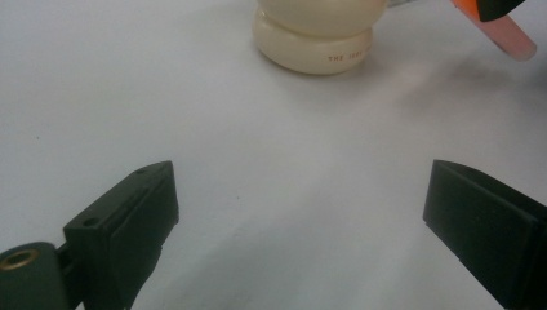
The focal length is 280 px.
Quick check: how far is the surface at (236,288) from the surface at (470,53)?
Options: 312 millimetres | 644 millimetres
312 millimetres
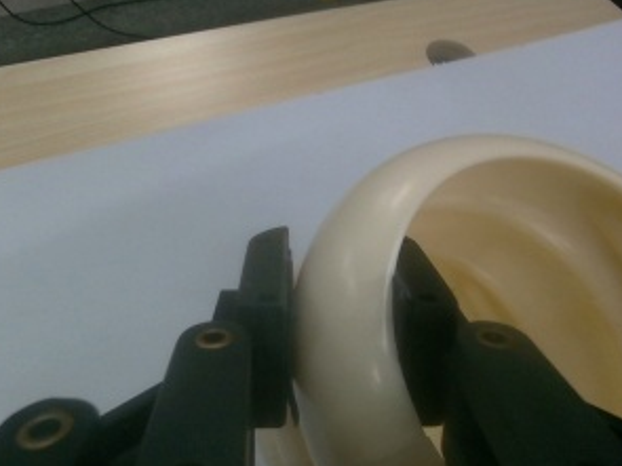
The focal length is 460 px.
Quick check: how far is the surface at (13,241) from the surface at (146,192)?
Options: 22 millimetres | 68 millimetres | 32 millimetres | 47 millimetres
68 millimetres
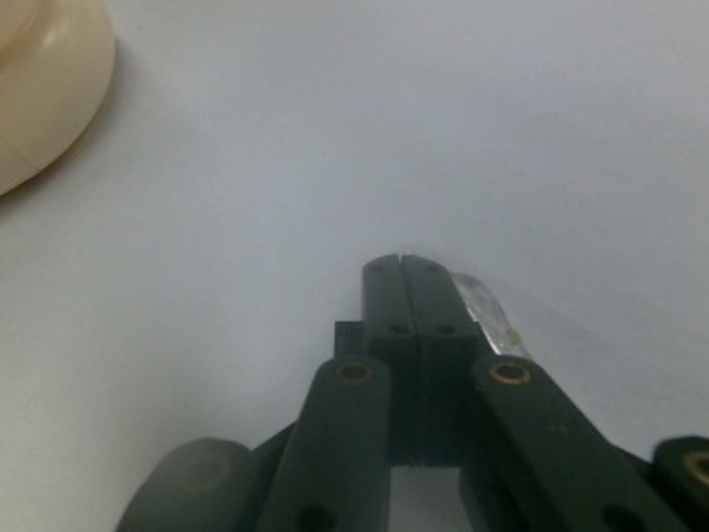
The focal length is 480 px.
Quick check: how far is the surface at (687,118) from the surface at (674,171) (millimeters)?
19 millimetres.
